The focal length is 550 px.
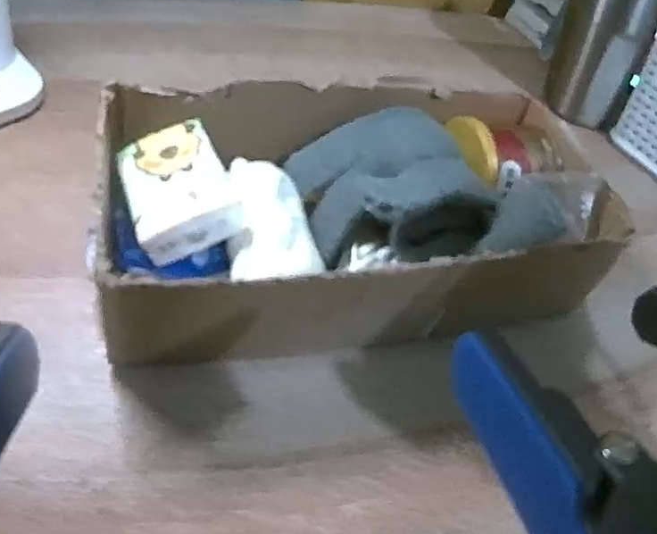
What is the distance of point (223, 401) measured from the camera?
0.23 m

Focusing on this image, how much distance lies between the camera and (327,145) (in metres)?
0.28

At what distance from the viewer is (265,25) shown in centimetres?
45.6

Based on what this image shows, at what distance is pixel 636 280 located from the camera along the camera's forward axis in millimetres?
334

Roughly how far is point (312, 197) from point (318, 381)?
0.313 feet

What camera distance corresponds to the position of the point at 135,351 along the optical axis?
0.689 feet

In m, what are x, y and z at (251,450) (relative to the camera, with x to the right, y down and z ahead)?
(-0.029, 0.076, 0.215)

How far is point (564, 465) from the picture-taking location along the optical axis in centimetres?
7.6

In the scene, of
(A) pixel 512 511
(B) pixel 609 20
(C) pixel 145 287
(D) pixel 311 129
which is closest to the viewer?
(C) pixel 145 287

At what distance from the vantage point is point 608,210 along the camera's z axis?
27.2 centimetres

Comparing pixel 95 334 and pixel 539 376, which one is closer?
pixel 95 334

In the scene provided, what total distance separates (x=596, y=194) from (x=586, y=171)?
0.02 meters

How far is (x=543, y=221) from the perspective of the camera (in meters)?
0.22

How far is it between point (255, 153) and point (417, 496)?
7.59 inches

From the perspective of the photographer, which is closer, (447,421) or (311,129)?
(447,421)

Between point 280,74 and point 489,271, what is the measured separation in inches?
10.19

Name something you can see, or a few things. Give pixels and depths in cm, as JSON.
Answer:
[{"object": "steel tumbler", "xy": [611, 27], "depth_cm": 38.0}, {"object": "shallow cardboard box", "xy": [334, 312], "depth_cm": 21.8}]

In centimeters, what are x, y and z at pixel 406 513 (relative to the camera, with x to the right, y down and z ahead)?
(3.5, 10.3, 21.2)
